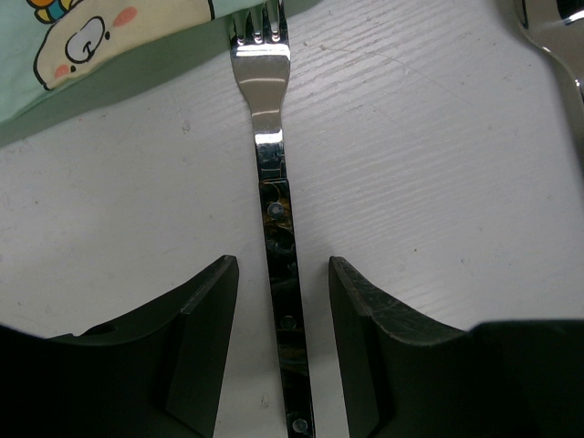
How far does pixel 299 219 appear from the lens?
0.496ft

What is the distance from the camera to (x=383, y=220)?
151 millimetres

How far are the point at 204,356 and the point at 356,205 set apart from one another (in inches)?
3.38

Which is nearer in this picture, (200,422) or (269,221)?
(200,422)

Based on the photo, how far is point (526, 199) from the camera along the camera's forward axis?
0.151m

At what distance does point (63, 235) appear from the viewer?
150 mm

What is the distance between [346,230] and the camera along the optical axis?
15.2 cm

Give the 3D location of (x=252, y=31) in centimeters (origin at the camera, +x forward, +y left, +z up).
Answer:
(14.3, 1.7, 7.8)

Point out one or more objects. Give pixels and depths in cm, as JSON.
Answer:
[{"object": "fork", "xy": [274, 182], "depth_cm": 14.7}]

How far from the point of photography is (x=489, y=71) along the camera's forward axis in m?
0.147

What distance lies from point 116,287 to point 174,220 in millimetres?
39

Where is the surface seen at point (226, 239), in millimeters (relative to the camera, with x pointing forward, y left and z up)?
(151, 29, -7)

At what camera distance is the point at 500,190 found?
0.151m

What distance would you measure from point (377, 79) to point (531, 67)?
0.212ft

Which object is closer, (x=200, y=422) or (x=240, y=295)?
(x=200, y=422)

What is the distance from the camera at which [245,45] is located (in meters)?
0.144

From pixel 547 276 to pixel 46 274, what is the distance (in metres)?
0.217
